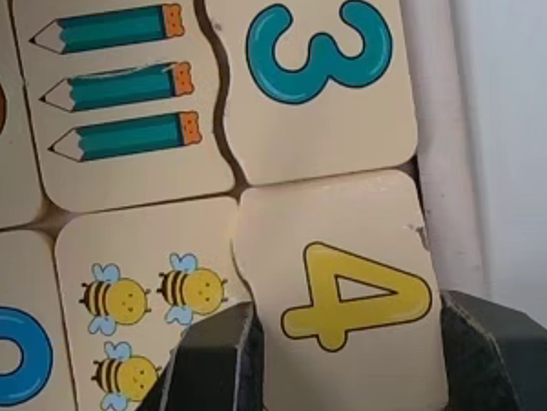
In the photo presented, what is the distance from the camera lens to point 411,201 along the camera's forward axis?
104 mm

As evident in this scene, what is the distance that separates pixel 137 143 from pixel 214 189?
1.3cm

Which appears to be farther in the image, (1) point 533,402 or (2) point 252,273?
(2) point 252,273

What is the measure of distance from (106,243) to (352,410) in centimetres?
4.3

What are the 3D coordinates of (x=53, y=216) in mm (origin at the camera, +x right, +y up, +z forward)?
(-32, -2, 105)

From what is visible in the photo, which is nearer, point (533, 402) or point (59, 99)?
point (533, 402)

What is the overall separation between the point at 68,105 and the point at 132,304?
0.099 ft

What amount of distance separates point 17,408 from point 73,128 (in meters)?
0.04

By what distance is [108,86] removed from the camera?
0.10 metres

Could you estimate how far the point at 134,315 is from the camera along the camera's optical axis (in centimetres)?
10.5

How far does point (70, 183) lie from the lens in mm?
105

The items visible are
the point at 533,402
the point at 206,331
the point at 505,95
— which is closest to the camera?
the point at 533,402

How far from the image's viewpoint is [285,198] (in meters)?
0.10

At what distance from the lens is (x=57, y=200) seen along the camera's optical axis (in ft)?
0.34

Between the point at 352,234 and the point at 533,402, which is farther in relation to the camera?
the point at 352,234

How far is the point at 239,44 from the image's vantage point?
0.346ft

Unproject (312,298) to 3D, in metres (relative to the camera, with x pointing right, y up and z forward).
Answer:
(0.006, -0.013, 0.101)

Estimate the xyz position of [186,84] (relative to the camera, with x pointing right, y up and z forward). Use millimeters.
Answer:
(-13, 17, 105)

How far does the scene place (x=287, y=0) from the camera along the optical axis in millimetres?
106

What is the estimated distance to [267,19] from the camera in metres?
0.11

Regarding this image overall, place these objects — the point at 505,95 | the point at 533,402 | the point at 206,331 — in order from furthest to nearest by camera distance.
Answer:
the point at 505,95 > the point at 206,331 > the point at 533,402

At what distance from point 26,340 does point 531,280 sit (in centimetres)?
7.8

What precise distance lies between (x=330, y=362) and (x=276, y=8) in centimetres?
5.1
